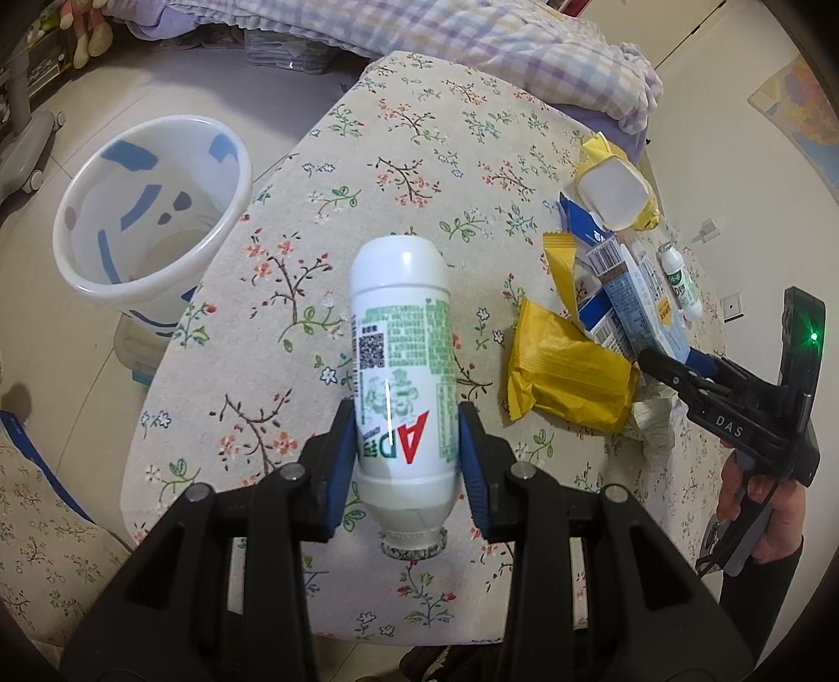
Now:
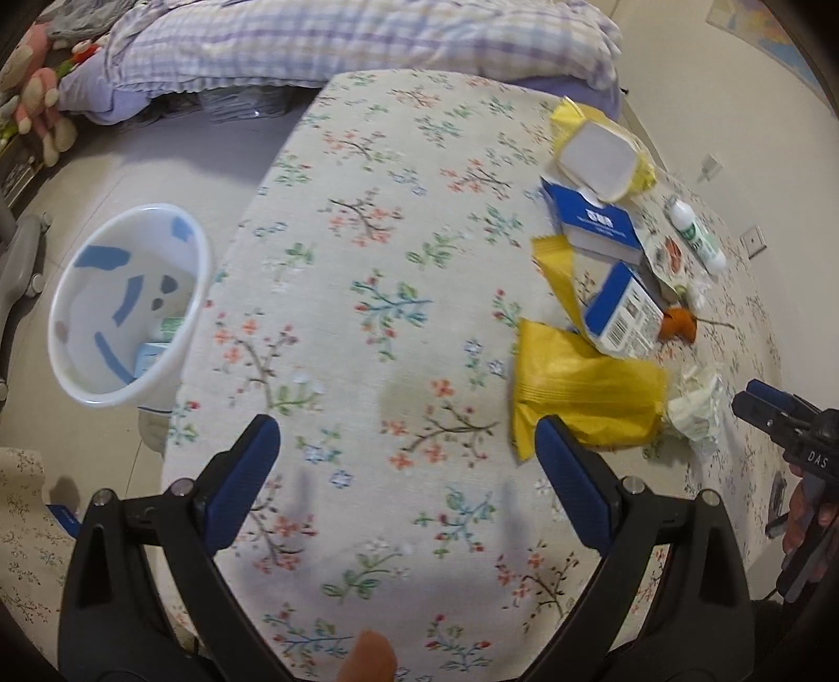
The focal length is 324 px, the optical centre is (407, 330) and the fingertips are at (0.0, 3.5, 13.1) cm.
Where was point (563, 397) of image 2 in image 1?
[550, 370]
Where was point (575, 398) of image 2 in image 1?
[560, 373]
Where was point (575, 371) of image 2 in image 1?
[563, 349]
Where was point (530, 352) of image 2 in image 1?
[528, 327]
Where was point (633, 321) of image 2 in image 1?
[615, 331]
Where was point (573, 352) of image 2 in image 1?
[563, 333]
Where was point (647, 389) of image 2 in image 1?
[620, 379]
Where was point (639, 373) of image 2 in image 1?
[616, 363]
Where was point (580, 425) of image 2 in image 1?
[562, 399]
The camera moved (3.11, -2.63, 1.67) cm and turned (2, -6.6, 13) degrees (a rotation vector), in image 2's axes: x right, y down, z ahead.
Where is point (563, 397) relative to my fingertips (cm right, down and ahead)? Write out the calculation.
In image 1: (550, 370)
Lens distortion: too large to triangulate
Estimated depth ≈ 15.5 cm
Right of the camera ≈ 8.3 cm
Down from the camera ≈ 3.6 cm
From the fingertips = (right, down, depth) - fingertips = (8.3, 3.6, 15.5) - (0.0, 3.5, 13.1) = (8.3, 0.1, 2.4) cm
Would the fingertips close on that exact spot? no
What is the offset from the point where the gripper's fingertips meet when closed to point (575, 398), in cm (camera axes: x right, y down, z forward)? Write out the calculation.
In image 1: (560, 373)
Lens distortion: too large to triangulate
Estimated depth ≈ 15.4 cm
Right of the camera ≈ 9.0 cm
Down from the camera ≈ 3.6 cm
From the fingertips = (right, down, depth) - fingertips = (9.0, 3.6, 15.4) - (0.0, 3.5, 13.1) = (9.0, 0.1, 2.3) cm
Would the fingertips close on that exact spot? no
